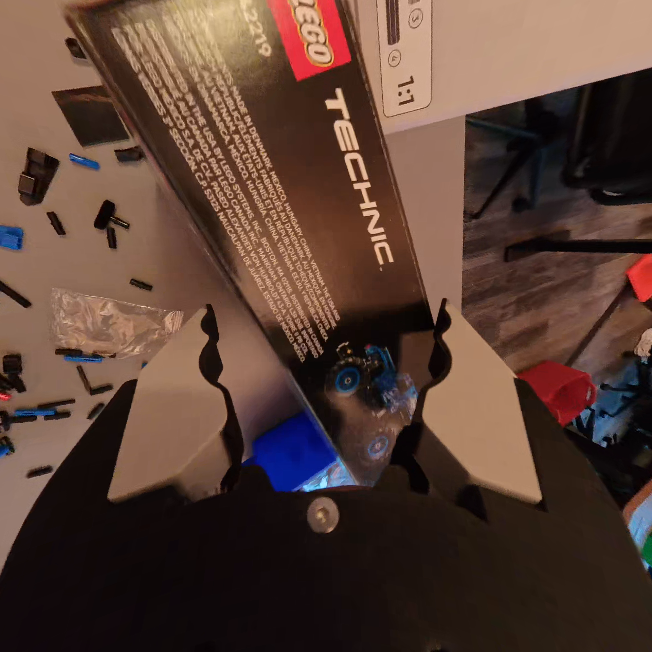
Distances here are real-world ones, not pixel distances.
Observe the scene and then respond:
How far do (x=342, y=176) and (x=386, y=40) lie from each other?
53mm

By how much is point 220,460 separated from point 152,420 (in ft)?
0.068

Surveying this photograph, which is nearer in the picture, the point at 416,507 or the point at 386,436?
the point at 416,507

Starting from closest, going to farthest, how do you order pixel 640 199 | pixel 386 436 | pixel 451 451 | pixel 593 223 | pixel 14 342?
1. pixel 451 451
2. pixel 386 436
3. pixel 14 342
4. pixel 640 199
5. pixel 593 223

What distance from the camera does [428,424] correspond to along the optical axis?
0.229 feet

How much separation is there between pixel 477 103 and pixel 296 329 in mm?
105

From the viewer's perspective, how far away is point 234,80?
0.242 feet

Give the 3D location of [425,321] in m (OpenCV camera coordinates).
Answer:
(0.046, -0.002, 0.127)

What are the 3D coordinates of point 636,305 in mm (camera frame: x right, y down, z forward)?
(2722, -183, 2395)

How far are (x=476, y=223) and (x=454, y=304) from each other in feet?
3.842

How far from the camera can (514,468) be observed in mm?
61

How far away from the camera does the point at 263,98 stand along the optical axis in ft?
0.254

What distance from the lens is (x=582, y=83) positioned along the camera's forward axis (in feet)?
0.290

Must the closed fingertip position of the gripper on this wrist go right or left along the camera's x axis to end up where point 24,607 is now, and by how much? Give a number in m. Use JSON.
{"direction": "left", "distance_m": 0.047}

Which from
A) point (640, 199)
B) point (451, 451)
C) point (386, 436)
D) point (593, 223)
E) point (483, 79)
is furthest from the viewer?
point (593, 223)

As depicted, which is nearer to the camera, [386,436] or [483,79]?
[483,79]

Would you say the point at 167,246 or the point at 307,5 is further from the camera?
the point at 167,246

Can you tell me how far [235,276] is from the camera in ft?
0.289

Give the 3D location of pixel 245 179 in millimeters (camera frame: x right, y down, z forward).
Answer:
(-24, -43, 81)

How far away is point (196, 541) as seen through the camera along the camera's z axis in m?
0.046

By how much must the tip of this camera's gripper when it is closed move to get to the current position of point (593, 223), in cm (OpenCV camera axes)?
(169.1, -63.5, 157.8)

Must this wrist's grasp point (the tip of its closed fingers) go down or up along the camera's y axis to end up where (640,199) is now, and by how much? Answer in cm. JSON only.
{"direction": "up", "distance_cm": 37.4}

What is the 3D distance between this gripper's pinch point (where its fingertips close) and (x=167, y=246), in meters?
0.173

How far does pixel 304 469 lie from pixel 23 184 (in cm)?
30.6

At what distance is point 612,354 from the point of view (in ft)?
8.071

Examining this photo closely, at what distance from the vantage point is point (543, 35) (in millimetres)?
86

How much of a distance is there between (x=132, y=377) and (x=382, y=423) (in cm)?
24.1
